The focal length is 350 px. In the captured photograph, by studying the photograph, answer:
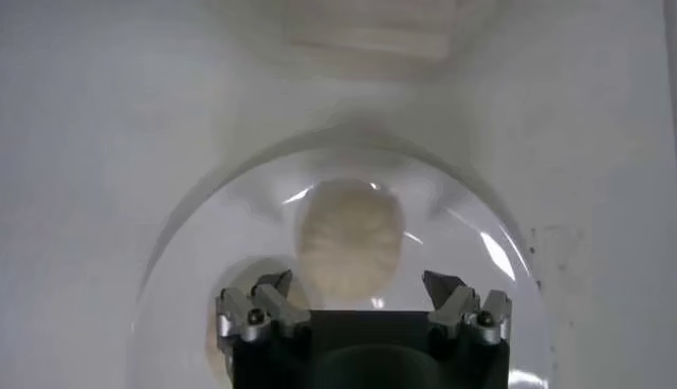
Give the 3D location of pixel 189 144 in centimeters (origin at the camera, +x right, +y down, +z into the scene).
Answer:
(-12.1, -4.1, 27.3)

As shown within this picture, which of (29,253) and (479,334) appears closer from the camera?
(479,334)

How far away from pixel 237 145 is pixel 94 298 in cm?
15.8

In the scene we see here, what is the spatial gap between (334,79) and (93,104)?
0.191 m

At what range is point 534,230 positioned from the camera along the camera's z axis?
293mm

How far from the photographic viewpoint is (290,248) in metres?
0.265

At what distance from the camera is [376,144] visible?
28.6 cm

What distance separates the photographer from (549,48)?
308 millimetres

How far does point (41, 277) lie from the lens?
0.257 metres

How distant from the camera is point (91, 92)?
270 millimetres

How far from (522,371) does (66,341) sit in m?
0.343

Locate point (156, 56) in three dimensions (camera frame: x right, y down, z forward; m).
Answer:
(-0.150, -0.112, 0.276)

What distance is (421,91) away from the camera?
0.962 feet

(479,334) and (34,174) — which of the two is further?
(34,174)

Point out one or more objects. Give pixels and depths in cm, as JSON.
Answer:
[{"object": "baozi", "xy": [349, 238], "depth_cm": 26.9}]

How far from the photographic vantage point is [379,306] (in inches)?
10.73

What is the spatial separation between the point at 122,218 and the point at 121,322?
0.079 m

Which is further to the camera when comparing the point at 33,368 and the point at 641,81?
the point at 641,81
